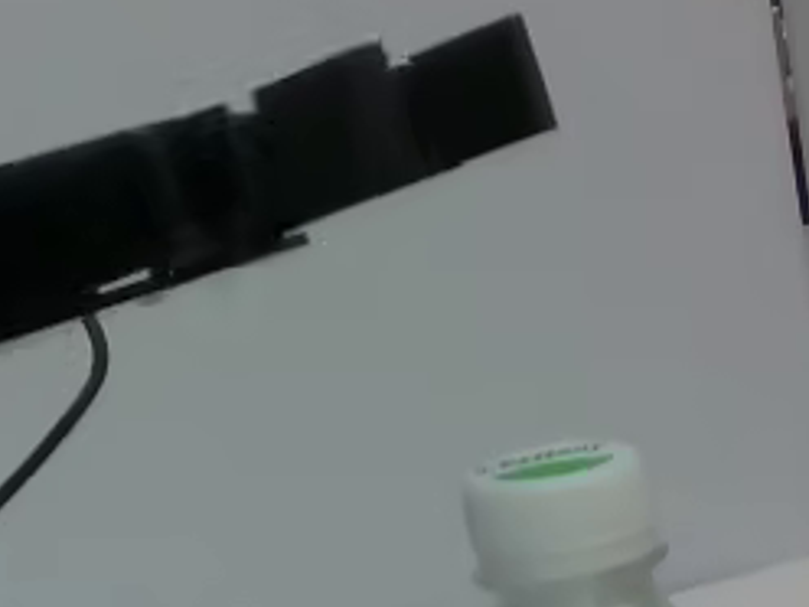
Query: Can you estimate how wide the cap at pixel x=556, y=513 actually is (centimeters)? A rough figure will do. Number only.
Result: 3
